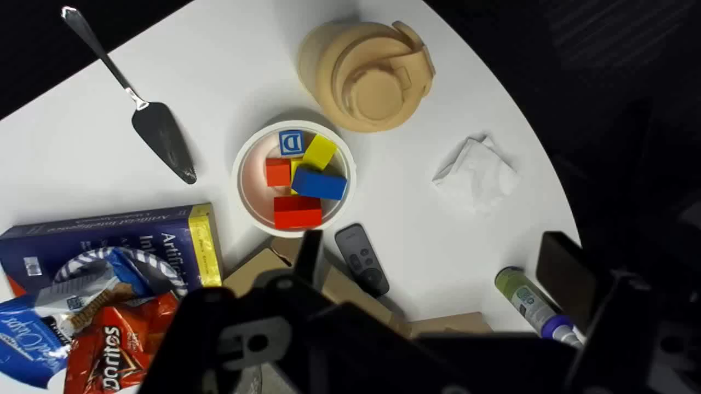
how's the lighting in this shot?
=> bright table, very dark surroundings
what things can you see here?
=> cake server, bowl of blocks, tan bottle, remote, crumpled napkin, book, chip bags, cardboard, green and purple bottle
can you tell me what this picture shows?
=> a top-down view of a white table with various household items on it, partly blocked by a dark gripper at the bottom.
How far is the spot at x=193, y=48 from me, looking through this camera? In cm, please.
=> 47.9 cm
From the camera, how far is the remote @ x=361, y=257? In cm, please.
=> 63.2 cm
How far into the scene is the napkin @ x=477, y=174, counting from the camera? In cm, please.
=> 59.5 cm
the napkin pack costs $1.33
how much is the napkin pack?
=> $1.33
